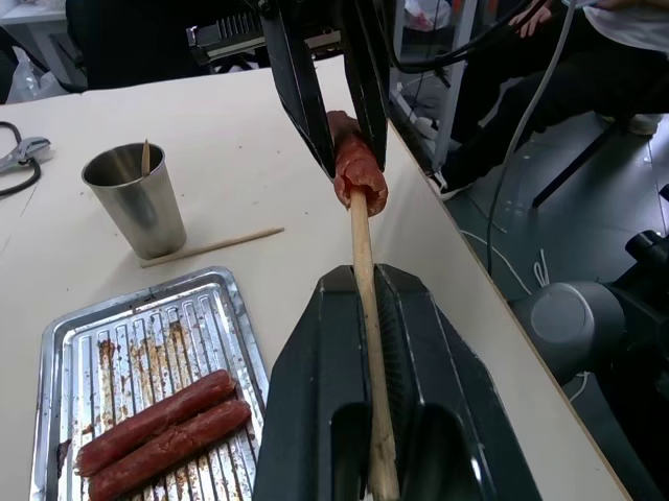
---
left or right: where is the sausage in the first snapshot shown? left
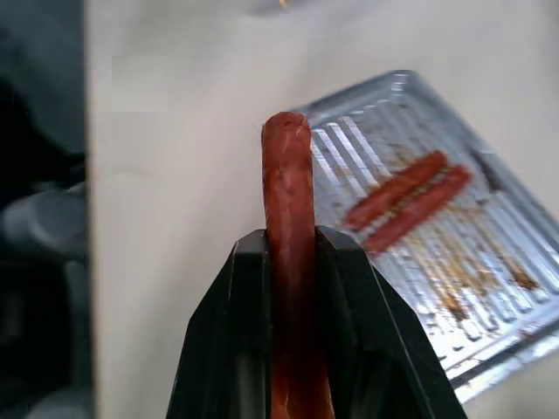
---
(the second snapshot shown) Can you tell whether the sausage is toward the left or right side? right
